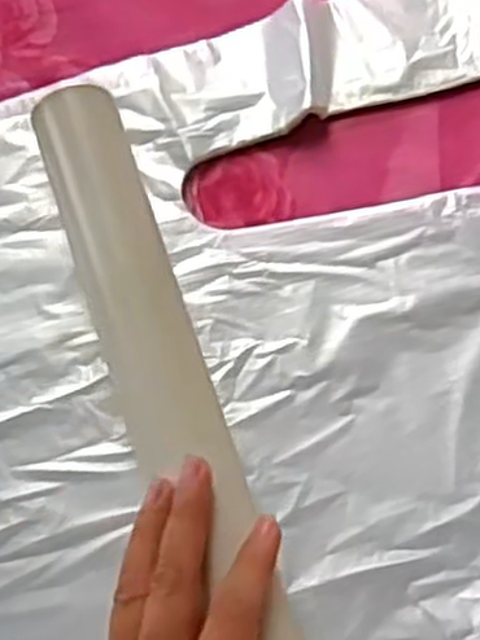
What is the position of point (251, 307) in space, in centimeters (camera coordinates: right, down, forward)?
(0.5, -0.5, 42.7)

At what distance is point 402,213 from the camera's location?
17.30 inches

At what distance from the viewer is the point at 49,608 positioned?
1.277 feet

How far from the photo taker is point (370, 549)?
0.391 metres

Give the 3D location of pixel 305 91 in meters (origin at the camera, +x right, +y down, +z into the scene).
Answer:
(0.031, -0.108, 0.450)

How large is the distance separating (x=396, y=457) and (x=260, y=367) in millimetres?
71

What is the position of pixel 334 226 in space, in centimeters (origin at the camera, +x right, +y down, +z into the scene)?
(4.4, -4.4, 43.9)

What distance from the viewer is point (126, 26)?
48.0 centimetres

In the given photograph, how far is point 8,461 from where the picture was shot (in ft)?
1.336

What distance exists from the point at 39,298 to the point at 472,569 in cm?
22.5

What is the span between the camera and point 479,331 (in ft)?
1.389

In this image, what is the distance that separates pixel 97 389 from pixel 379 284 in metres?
0.135

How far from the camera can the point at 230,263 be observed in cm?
43.3

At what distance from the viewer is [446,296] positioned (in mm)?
428

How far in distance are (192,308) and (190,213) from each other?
0.158 feet

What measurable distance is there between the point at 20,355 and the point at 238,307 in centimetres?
10.0

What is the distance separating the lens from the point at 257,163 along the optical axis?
456mm
